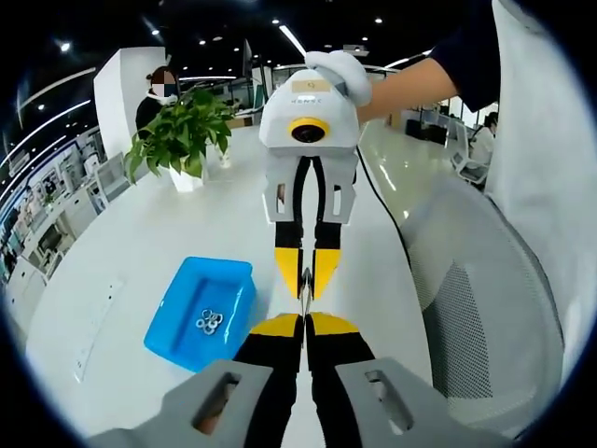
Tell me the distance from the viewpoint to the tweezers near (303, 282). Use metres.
0.169
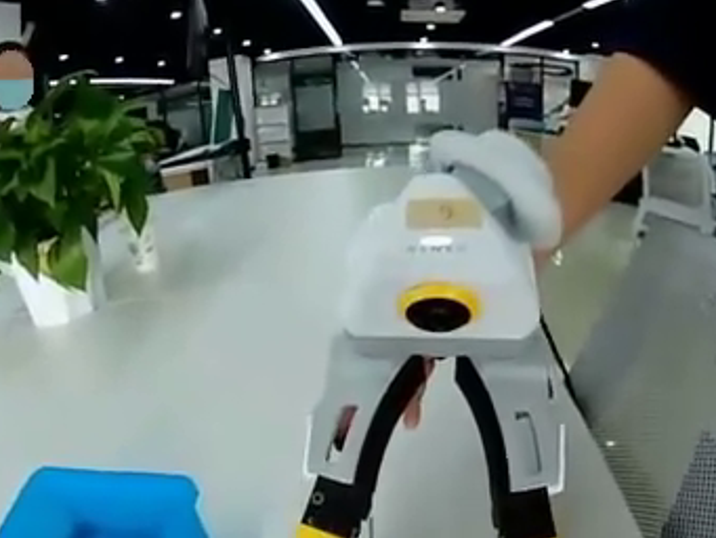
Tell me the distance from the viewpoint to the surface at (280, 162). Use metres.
5.648
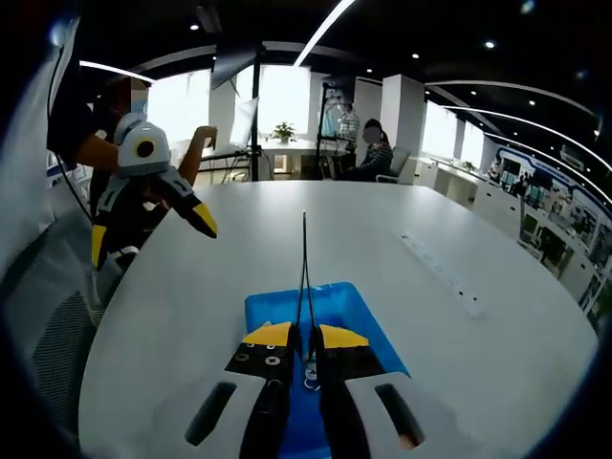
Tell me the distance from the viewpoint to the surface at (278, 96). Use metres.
3.474
